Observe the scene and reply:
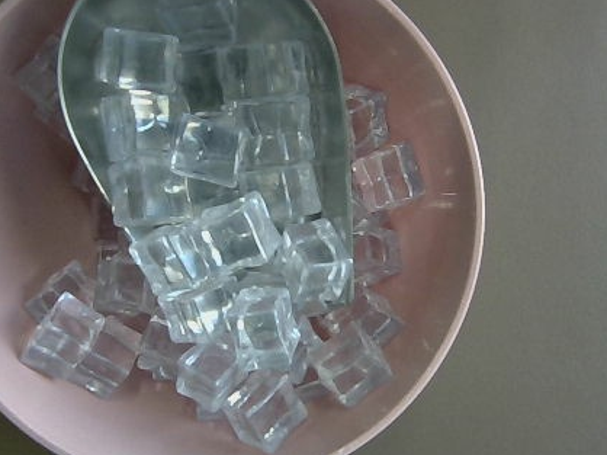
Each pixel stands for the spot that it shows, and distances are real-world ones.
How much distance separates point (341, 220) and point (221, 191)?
1.79 inches

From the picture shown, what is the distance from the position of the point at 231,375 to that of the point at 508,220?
0.558 feet

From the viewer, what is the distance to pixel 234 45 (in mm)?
245

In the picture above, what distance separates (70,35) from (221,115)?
57 millimetres

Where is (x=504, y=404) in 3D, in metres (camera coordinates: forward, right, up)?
(0.346, 0.104, -0.092)

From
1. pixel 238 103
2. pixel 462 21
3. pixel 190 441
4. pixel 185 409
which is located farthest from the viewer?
pixel 462 21

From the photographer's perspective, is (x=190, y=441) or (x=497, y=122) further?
(x=497, y=122)

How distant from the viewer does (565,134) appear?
34.4cm

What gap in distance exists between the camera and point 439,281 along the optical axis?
0.870 ft

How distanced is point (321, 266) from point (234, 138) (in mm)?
56

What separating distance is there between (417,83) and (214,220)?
0.093 meters

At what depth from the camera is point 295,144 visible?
0.819ft

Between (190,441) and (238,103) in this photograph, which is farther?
(190,441)

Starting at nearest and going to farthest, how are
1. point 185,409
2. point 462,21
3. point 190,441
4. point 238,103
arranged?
point 238,103, point 190,441, point 185,409, point 462,21

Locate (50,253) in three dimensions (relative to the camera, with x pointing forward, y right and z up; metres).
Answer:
(0.297, -0.112, -0.012)

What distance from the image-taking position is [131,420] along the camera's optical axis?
0.893 ft

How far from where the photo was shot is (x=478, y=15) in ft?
1.115

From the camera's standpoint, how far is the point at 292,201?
0.815ft

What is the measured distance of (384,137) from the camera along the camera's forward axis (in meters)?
0.289

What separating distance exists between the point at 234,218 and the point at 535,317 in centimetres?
18.7

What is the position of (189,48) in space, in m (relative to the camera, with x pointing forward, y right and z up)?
(0.245, -0.041, 0.065)

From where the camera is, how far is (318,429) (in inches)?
10.25

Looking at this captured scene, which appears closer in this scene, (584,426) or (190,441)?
(190,441)
